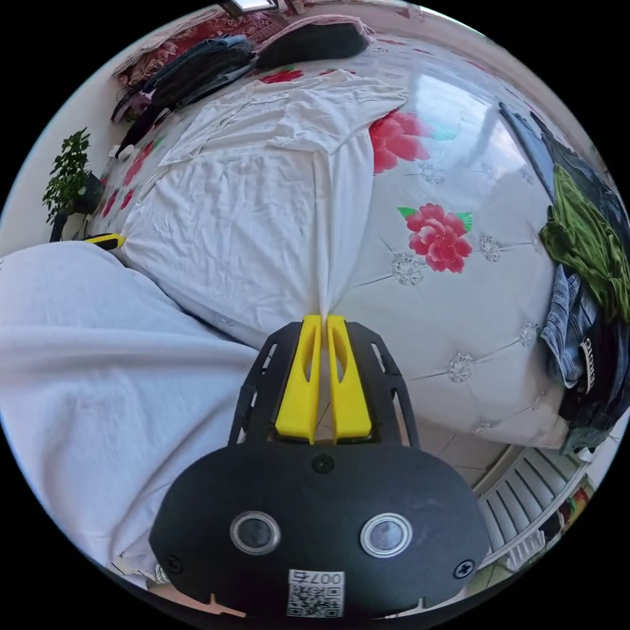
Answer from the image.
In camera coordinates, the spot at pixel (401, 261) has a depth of 183mm.
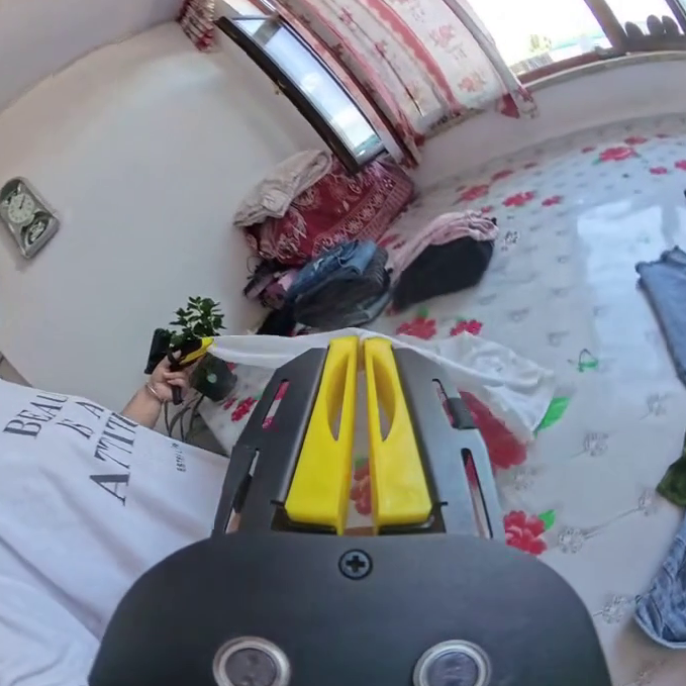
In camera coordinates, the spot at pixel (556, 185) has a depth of 887mm.
